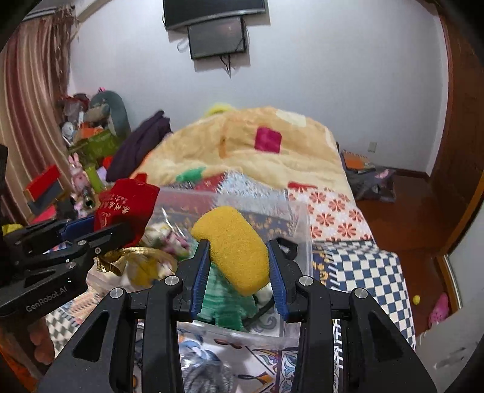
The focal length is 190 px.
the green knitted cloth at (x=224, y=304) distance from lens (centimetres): 14.1
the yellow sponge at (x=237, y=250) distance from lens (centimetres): 11.6
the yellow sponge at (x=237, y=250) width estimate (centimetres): 3.5
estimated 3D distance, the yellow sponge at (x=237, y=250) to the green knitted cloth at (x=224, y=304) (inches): 2.5
